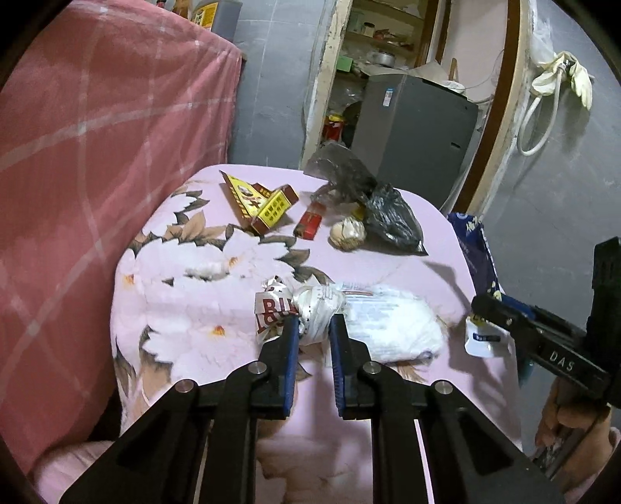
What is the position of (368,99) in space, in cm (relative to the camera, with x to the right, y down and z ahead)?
(32.0, -92.5, 110.2)

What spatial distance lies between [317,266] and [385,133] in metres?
1.008

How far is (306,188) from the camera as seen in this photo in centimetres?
35.4

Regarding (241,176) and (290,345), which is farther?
(241,176)

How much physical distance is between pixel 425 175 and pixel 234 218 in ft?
3.673

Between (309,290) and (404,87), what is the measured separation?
1092 millimetres

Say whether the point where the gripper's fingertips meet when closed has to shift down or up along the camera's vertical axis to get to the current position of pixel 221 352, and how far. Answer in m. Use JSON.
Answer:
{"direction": "down", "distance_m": 0.025}

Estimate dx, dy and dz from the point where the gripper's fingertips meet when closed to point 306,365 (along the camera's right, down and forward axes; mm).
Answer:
(-3, 33, 15)

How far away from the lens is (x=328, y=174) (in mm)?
262

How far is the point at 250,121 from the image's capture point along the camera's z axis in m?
0.574

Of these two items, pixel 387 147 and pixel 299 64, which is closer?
pixel 299 64

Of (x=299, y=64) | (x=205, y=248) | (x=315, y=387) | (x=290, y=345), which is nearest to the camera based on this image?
(x=290, y=345)

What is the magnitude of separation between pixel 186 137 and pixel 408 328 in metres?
0.369

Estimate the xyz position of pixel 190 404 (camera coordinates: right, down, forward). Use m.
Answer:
(-0.037, 0.043, 0.055)

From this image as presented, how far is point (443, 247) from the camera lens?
291 millimetres

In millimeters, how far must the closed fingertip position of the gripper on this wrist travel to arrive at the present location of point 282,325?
20

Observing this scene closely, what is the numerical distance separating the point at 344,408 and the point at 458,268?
266mm

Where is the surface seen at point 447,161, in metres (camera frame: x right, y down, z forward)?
(0.703, -0.520, 1.009)

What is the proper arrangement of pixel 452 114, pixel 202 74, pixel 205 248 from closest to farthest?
pixel 205 248
pixel 202 74
pixel 452 114

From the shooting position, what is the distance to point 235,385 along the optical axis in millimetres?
65

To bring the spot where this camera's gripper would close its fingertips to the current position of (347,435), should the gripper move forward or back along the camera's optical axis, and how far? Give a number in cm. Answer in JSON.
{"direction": "back", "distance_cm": 1.9}

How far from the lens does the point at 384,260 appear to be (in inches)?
9.48

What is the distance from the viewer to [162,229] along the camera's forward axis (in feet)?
0.694

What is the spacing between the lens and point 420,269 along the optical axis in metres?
0.240

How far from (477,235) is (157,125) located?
1.182ft

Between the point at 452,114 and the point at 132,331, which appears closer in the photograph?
the point at 132,331

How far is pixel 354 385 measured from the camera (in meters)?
0.069
